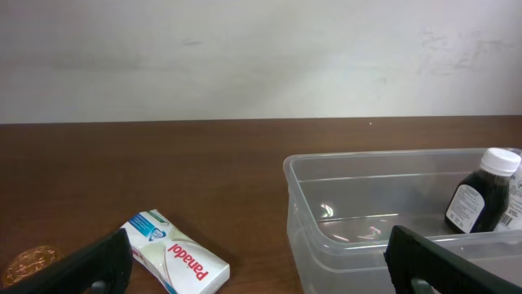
Query: Do you agree or disagree: the gripper isn't to the left of the dark bottle at (477,207) in the wrist camera image.
Result: disagree
Query: If I poke the container at (361,192) on its left side, will it slide toward the centre of the photo?
Result: no
